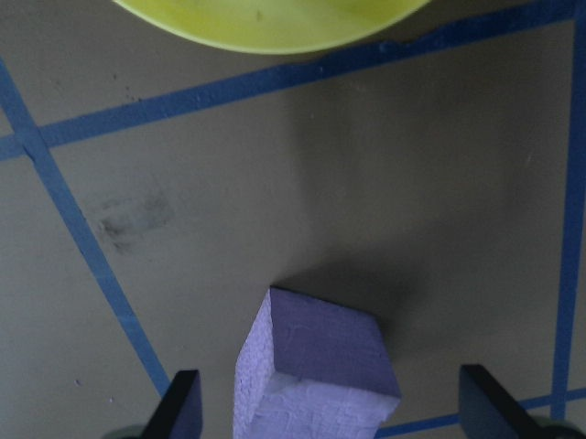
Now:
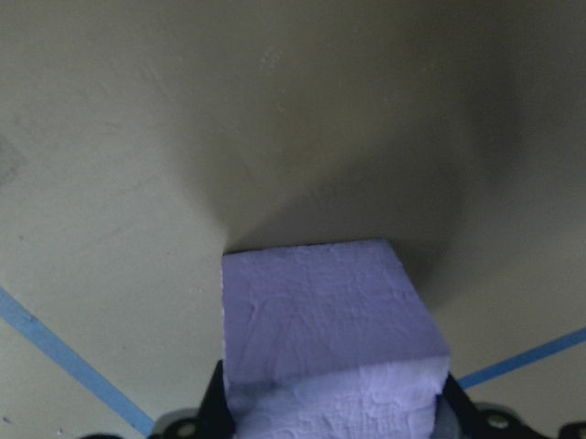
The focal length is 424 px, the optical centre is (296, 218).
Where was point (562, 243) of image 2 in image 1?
[498, 341]
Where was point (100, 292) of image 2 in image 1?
[184, 306]
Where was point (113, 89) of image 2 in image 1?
[244, 190]
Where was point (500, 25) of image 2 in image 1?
[481, 203]
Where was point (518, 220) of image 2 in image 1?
[472, 319]
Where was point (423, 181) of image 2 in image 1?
[415, 282]
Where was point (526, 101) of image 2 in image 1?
[489, 248]
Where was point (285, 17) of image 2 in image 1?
[357, 174]
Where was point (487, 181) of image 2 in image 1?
[456, 290]
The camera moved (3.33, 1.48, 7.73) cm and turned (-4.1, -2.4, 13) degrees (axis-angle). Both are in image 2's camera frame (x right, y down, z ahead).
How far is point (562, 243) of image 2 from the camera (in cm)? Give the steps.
Match in image 1: (498, 341)
Lens distortion: small
With the camera's turn undone = (498, 341) rotated by (4.1, 2.4, -13) degrees = (537, 261)
Shift in x = 537 - 562 = -25 px
Pixels from centre = 537 - 296 = 241 px
Depth = (focal length * move right - pixels from centre * move ahead) / shift = (424 * 3.33 - 241 * 7.73) / (-25) = (1411.92 - 1862.93) / (-25) = -451.01 / (-25) = 18.0 cm
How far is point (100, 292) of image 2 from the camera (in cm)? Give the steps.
Match in image 1: (184, 306)
Lens distortion: small
With the camera's turn undone = (184, 306) rotated by (4.1, 2.4, -13) degrees = (223, 295)
Shift in x = 223 - 100 = 123 px
Pixels from centre = 223 - 296 = -73 px
Depth = (focal length * move right - pixels from centre * move ahead) / shift = (424 * 3.33 - (-73) * 7.73) / 123 = (1411.92 - (-564.29)) / 123 = 1976.21 / 123 = 16.1 cm
